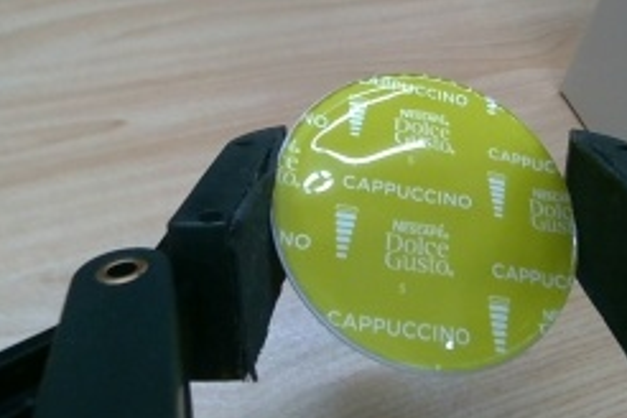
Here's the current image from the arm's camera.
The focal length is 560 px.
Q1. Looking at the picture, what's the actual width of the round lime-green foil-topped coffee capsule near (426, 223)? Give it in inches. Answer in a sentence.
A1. The breadth of the round lime-green foil-topped coffee capsule near (426, 223) is about 1.8 in.

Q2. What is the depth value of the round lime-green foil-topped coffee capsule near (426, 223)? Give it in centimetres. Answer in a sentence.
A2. From the viewpoint of this photo, the round lime-green foil-topped coffee capsule near (426, 223) is 7.8 cm away.

